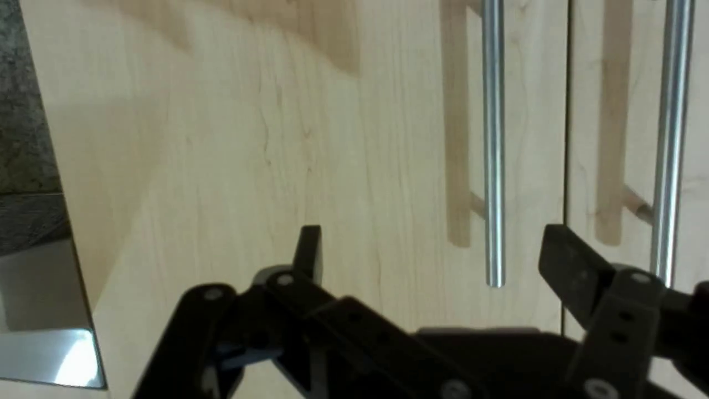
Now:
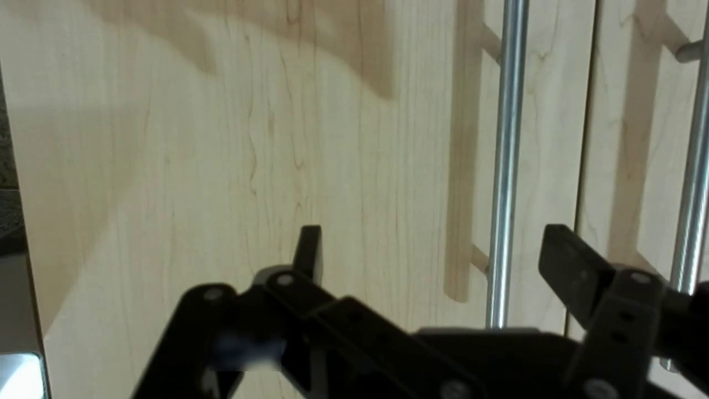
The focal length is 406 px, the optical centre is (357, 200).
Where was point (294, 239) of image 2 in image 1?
[308, 202]
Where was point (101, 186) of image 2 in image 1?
[132, 169]
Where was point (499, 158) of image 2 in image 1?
[487, 105]
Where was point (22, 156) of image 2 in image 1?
[61, 149]
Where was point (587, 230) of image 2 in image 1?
[577, 168]
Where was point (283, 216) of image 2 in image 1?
[297, 182]
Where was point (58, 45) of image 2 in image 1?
[84, 45]
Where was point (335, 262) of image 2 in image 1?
[347, 220]
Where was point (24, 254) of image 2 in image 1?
[69, 238]
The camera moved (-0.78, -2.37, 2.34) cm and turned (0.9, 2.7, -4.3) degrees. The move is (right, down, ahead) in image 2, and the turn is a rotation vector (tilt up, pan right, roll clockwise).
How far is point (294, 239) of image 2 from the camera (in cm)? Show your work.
Match in image 1: (308, 202)
Lens distortion: small
Corrected for the turn = (308, 202) rotated by (-0.9, -2.7, 4.3) degrees = (288, 204)
Shift in y = 204 − 239 = -35 px
Pixels from centre = 204 − 200 = 4 px
Depth = (focal length × move down − pixels from centre × move ahead) ÷ shift = (406 × (-2.37) − 4 × 2.34) ÷ (-35) = (-962.22 − 9.36) ÷ (-35) = -971.58 ÷ (-35) = 27.8 cm
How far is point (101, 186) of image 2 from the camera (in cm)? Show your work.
Match in image 1: (132, 169)
Lens distortion: small
Corrected for the turn = (132, 169) rotated by (-0.9, -2.7, 4.3) degrees = (109, 157)
Shift in y = 157 − 186 = -29 px
Pixels from centre = 157 − 200 = -43 px
Depth = (focal length × move down − pixels from centre × move ahead) ÷ shift = (406 × (-2.37) − (-43) × 2.34) ÷ (-29) = (-962.22 − (-100.62)) ÷ (-29) = -861.6 ÷ (-29) = 29.7 cm
